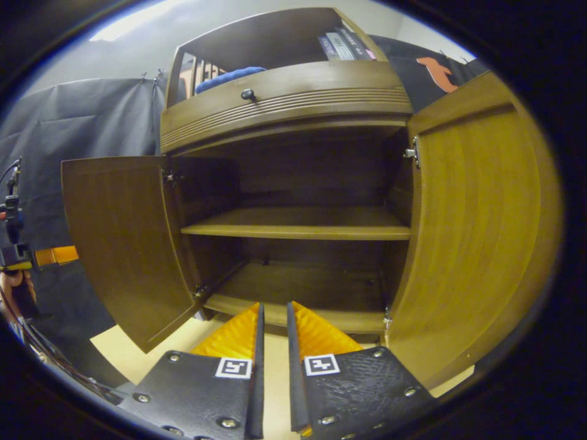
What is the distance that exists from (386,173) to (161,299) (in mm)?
678

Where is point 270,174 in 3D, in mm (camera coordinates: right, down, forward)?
(-72, -169, 617)

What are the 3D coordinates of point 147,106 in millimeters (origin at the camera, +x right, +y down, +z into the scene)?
(-672, -641, 580)

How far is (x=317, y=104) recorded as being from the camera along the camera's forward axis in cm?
25.9

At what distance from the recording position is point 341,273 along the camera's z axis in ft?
2.075

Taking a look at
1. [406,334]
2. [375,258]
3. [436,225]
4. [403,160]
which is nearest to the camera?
[436,225]

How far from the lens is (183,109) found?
32.0 cm

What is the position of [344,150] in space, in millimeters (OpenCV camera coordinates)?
(156, -233, 532)

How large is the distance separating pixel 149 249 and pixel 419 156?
52.9cm

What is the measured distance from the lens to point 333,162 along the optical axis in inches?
21.83

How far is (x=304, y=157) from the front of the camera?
57.4 centimetres

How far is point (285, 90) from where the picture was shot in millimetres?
264

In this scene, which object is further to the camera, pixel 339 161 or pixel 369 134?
pixel 339 161

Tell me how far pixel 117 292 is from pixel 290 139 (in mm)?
504

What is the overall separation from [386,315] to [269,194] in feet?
1.721

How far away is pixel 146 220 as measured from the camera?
12.84 inches

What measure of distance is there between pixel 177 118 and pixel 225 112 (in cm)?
14.1

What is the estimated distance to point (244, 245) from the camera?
29.25 inches

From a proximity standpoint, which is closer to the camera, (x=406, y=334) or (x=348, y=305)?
(x=406, y=334)

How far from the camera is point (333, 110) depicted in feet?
0.833

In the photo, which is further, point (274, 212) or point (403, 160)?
point (274, 212)

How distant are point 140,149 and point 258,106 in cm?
69.6

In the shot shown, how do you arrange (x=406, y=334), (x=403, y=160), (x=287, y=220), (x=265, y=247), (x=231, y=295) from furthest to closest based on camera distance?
(x=265, y=247) → (x=231, y=295) → (x=287, y=220) → (x=403, y=160) → (x=406, y=334)
